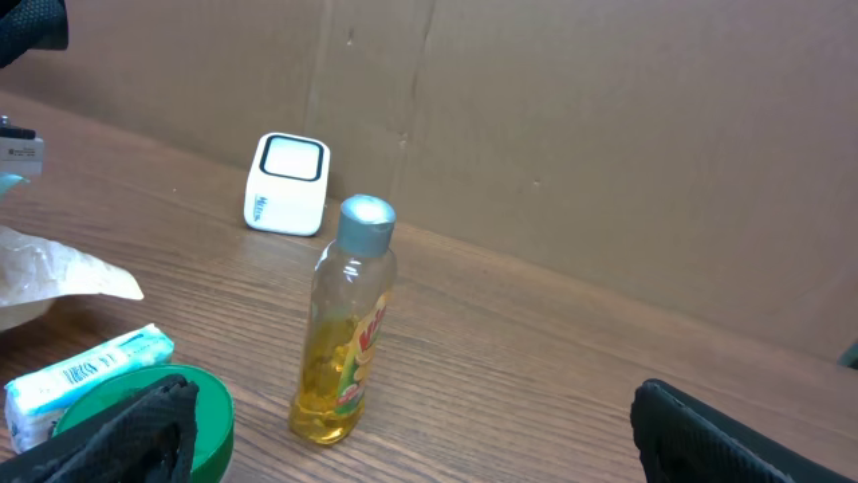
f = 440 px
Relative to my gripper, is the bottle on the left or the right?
left
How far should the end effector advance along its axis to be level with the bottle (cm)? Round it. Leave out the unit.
13
